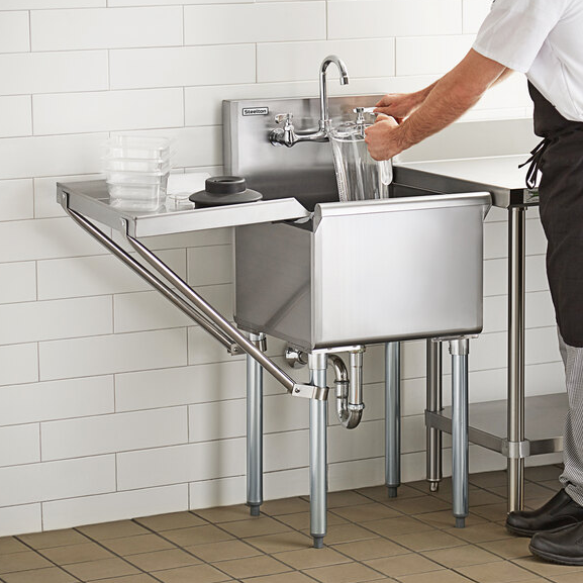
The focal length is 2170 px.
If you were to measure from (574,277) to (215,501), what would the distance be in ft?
5.15

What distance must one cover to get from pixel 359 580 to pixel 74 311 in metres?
1.16

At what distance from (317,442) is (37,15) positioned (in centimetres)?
133

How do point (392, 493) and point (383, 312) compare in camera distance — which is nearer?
point (383, 312)

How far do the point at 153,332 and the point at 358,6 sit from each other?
1118 mm

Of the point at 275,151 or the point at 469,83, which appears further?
the point at 275,151

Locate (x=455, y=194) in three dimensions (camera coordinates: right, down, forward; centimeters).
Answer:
(42, -25, 553)

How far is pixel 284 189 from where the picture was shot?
6168mm

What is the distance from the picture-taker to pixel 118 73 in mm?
5859

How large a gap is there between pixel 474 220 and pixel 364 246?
36cm

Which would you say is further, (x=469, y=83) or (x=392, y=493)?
(x=392, y=493)

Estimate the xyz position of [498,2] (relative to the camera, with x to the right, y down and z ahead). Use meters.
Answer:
(0.47, -0.66, 4.96)

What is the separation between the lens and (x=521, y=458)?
5.89m

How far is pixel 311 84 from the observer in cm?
625

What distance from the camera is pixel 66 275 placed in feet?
19.3

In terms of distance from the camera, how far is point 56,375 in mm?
5943

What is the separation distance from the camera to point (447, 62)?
6532 mm

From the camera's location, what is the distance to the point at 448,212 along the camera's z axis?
5.53 metres

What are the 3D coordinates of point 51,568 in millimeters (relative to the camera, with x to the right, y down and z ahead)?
(-611, 704, 5521)

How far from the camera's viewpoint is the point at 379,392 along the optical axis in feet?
21.7

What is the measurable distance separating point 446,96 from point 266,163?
104cm
